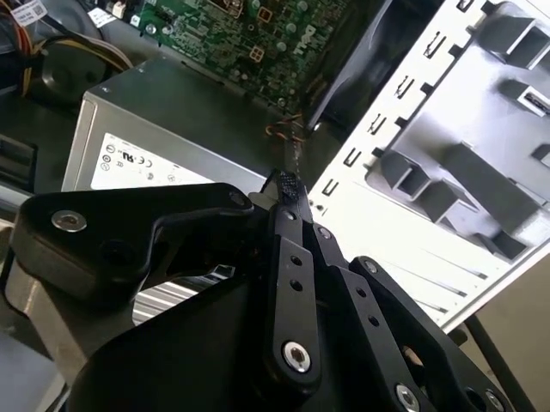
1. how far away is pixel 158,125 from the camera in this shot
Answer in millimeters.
Roughly 198 millimeters
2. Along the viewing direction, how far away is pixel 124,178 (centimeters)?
Roughly 21.6 centimeters
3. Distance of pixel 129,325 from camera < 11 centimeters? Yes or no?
Yes
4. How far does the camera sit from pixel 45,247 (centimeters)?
Roughly 6.4 centimeters
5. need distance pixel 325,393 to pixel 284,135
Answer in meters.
Roughly 0.235 meters
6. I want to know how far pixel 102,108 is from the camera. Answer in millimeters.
Roughly 192 millimeters
